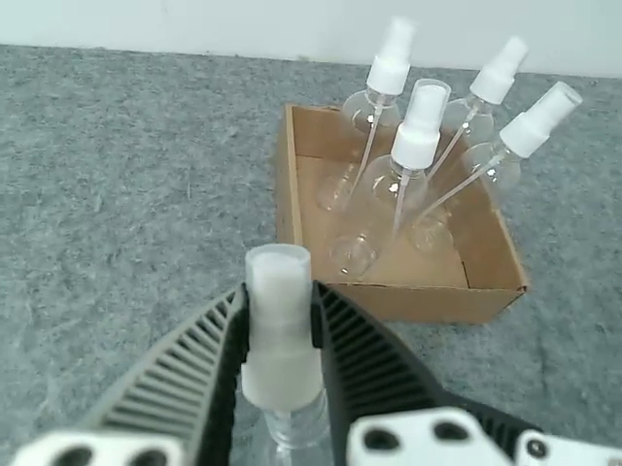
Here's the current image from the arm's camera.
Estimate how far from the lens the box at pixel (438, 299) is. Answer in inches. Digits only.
11.0
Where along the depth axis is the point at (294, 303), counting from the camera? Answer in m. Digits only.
0.124
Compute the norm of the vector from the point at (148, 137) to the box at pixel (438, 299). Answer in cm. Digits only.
25.8
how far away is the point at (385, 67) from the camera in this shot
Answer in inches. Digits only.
10.2
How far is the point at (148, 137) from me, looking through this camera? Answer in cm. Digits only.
35.8
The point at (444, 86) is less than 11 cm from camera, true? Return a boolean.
false
